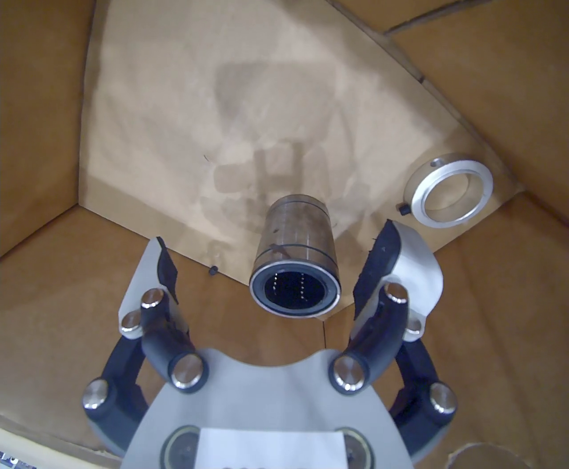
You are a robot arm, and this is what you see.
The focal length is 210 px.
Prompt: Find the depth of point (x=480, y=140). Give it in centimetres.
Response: 12 cm

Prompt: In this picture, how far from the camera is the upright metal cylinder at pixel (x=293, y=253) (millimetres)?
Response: 114 mm

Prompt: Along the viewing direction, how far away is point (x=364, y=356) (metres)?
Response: 0.06 m

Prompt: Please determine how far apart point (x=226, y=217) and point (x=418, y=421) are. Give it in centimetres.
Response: 16 cm

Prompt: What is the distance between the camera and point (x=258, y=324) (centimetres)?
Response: 20 cm

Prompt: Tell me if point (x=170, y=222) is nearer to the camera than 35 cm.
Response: yes

